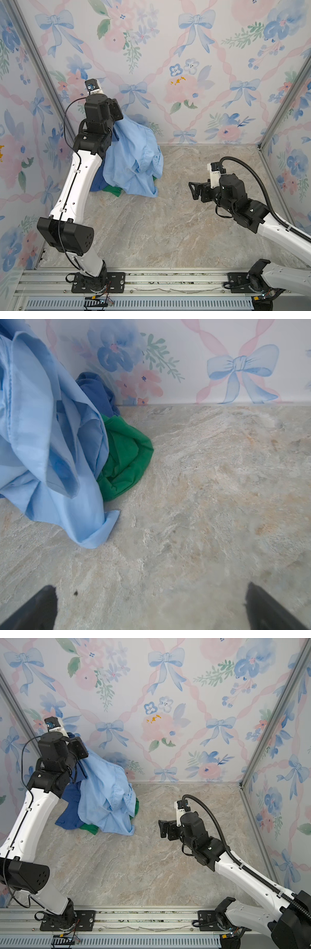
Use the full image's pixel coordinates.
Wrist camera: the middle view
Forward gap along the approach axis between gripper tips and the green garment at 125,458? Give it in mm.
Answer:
350 mm
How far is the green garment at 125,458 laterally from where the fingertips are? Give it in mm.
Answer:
54 mm to the left
